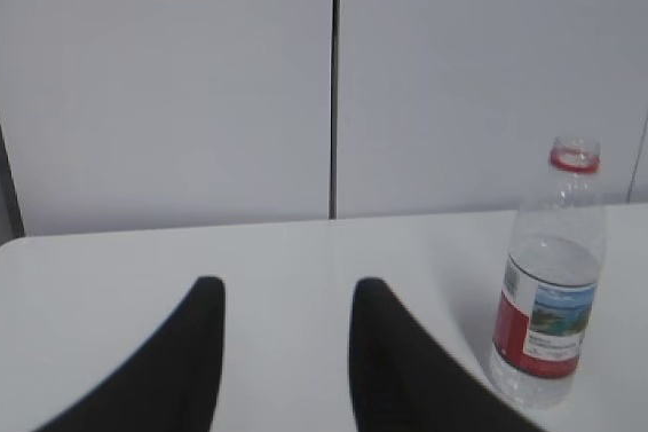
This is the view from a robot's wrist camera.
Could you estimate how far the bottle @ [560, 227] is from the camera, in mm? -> 396
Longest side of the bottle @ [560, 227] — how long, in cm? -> 21.2
